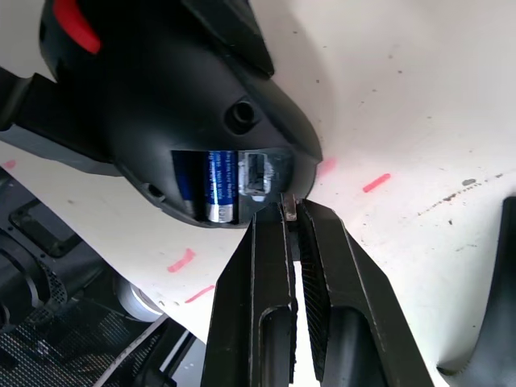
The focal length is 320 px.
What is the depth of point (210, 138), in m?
0.095
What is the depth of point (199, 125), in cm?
9.4
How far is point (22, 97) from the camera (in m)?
0.100
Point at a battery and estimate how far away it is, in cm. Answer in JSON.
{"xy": [221, 161], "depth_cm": 11.0}
